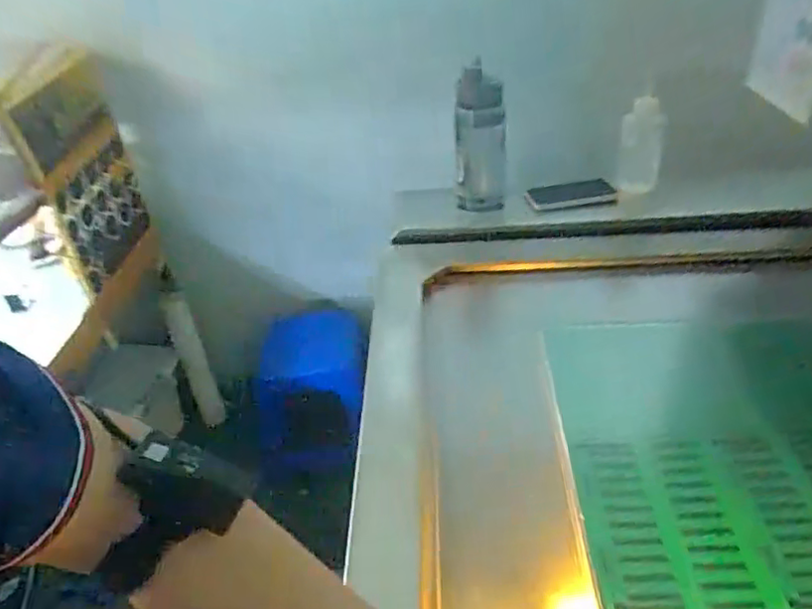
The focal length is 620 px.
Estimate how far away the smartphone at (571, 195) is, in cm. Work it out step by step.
Edges: (527, 201), (616, 189)
Physical size parallel to the image plane: about 15.5 cm
Size in the image = sqrt((616 - 527)^2 + (201 - 189)^2) = 90 px
Distance from the camera = focal length * physical size / size in the image = 620 * 15.5 / 90 = 106.8 cm
